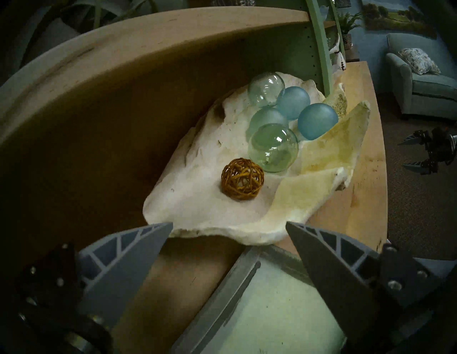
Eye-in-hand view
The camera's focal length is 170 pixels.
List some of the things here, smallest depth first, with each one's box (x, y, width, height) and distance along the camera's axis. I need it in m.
- gray framed panel: [169, 246, 175, 108], 0.272 m
- brown wicker ball: [221, 158, 43, 42], 0.290 m
- clear green glass ball: [248, 123, 50, 50], 0.350 m
- blue frosted glass ball: [298, 103, 40, 37], 0.357 m
- blue frosted glass ball: [246, 107, 43, 34], 0.427 m
- blue frosted glass ball: [248, 72, 37, 35], 0.433 m
- blue frosted glass ball: [275, 86, 35, 35], 0.448 m

